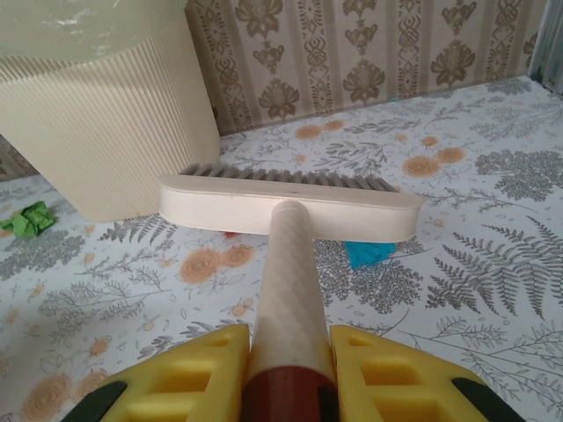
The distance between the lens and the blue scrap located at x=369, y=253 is 31.9 cm.
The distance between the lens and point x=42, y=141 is 36.0 cm.
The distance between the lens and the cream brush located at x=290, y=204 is 18.1 cm.
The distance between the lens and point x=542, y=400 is 22.3 cm.
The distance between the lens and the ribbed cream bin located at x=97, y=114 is 33.9 cm.
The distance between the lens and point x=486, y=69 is 55.2 cm.
